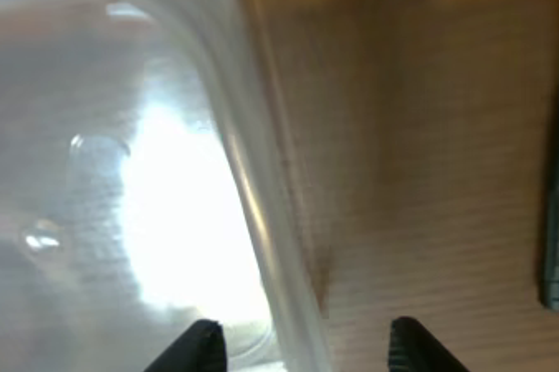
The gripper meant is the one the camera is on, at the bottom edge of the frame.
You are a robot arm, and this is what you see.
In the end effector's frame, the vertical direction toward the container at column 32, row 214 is down.
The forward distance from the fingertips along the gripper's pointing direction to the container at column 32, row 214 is 9.2 cm.
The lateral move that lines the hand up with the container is 9.4 cm to the left.
